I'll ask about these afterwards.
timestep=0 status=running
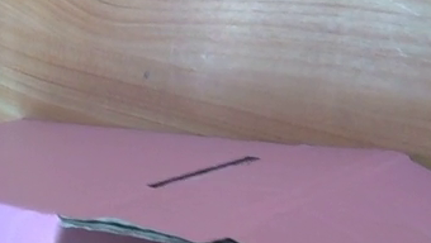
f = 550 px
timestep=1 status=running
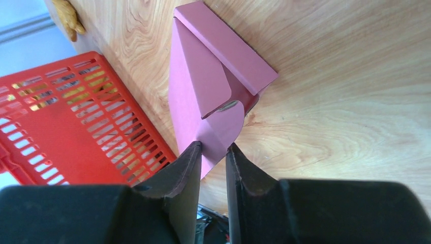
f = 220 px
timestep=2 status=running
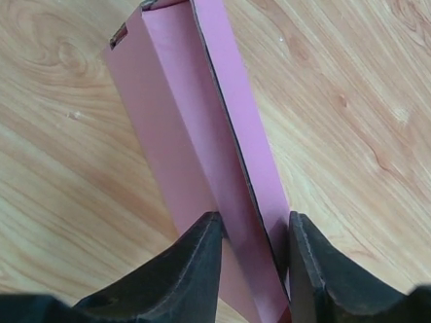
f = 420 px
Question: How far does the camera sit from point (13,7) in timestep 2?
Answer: 18 cm

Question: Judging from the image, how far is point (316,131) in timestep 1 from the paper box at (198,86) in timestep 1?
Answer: 9 cm

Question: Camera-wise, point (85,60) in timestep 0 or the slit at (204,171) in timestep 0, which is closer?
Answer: the slit at (204,171) in timestep 0

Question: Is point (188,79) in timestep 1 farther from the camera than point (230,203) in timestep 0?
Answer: yes

